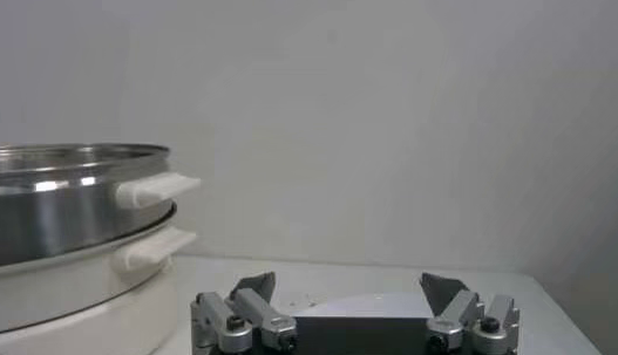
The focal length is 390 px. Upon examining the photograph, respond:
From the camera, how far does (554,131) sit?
564 millimetres

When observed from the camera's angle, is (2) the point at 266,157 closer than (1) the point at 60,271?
No

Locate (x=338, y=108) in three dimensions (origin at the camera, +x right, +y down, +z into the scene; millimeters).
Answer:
(49, -114, 638)

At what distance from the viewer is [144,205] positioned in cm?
36.8

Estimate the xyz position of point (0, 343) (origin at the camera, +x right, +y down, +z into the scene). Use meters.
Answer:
(-0.248, 0.135, 0.319)

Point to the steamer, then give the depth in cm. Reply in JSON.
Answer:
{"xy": [41, 226], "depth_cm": 32.3}

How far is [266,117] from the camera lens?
26.34 inches

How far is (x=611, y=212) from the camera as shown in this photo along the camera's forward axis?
1.860 feet

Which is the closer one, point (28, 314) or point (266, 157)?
point (28, 314)

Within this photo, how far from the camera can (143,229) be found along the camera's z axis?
0.396 metres

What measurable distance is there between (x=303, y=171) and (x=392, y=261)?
0.218 metres

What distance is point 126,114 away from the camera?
0.716m

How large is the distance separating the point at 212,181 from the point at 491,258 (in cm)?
49.9

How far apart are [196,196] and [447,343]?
2.032 feet

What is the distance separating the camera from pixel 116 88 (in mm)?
711

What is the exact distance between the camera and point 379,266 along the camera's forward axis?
2.151 ft

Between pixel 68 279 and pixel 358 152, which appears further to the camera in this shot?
pixel 358 152

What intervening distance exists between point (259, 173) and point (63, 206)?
36.6 centimetres
